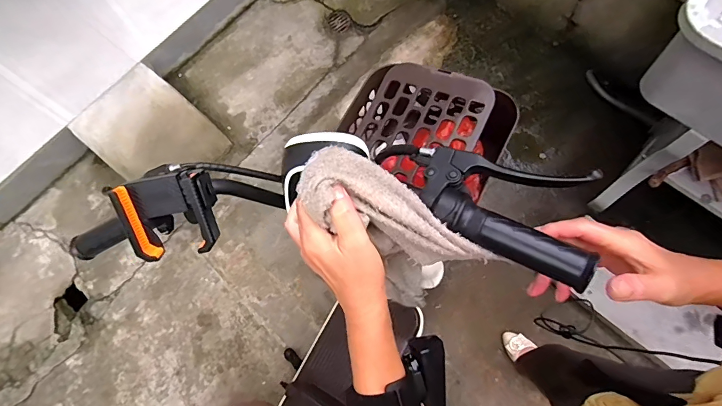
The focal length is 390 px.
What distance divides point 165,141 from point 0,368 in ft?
3.218

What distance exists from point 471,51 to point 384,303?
1797 mm

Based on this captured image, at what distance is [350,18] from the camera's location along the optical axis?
1.958 metres

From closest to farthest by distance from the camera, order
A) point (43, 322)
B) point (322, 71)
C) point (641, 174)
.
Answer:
point (641, 174) < point (43, 322) < point (322, 71)

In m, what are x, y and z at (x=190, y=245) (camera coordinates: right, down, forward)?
(-0.661, 0.166, 1.506)

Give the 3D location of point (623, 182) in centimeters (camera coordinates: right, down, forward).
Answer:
(89.4, -7.0, 132.8)

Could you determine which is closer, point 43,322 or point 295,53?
point 43,322

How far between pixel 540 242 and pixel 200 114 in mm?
1593

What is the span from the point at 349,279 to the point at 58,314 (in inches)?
62.82

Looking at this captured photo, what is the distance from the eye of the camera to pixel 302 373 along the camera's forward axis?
3.389 feet

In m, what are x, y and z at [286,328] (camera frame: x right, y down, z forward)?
(-0.262, 0.442, 1.370)

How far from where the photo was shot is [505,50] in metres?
1.964

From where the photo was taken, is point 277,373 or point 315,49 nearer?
point 277,373

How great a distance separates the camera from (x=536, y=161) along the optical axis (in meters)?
1.609

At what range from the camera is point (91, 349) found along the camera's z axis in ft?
4.550

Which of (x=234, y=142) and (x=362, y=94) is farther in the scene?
(x=234, y=142)

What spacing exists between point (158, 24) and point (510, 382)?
6.569ft

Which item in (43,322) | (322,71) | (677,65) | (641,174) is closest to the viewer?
(677,65)

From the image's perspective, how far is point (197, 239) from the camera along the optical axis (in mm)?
1529

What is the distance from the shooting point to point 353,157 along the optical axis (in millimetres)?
390

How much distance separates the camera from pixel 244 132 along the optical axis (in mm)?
1694

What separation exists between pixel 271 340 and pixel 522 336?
2.805 feet

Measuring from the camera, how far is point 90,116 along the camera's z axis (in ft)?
5.090
